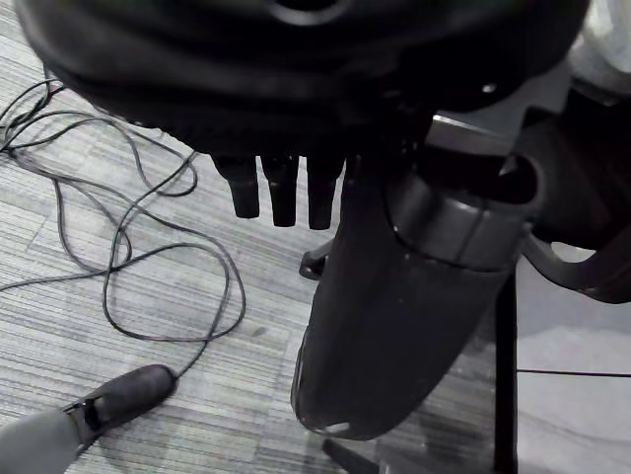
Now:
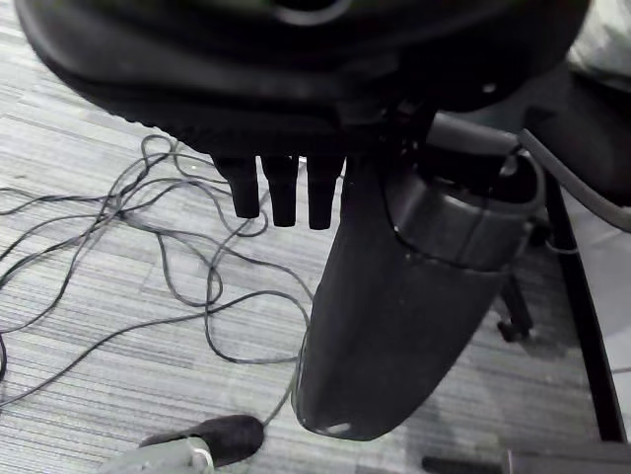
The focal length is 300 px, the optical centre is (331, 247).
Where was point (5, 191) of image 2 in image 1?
out of view
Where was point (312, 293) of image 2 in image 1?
[238, 269]
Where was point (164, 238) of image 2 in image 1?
[62, 186]
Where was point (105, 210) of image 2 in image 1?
out of view
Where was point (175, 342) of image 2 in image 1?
[66, 310]
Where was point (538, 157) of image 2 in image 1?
hidden
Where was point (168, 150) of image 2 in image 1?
hidden
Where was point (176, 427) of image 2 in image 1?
[62, 401]
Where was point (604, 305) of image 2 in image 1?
[525, 309]
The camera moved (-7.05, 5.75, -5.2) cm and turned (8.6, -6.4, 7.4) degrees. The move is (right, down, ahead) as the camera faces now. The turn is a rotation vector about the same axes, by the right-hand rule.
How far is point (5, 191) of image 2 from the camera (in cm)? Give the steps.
Match in image 1: out of view, so can't triangulate
Estimated depth ≈ 64.0 cm
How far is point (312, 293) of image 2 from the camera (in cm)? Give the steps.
Match in image 1: (238, 269)
Lens distortion: small
With the camera's turn undone = (238, 269) rotated by (-8.6, 6.4, -7.4) degrees = (278, 324)
Disparity in x = 278 - 312 = -34 px
Pixels from centre = 278 - 331 = -53 px
Depth = (focal length × move right - pixels from centre × move ahead) / disparity = (300 × (-7.05) - (-53) × (-5.2)) / (-34) = (-2115 - 275.6) / (-34) = -2390.6 / (-34) = 70.3 cm
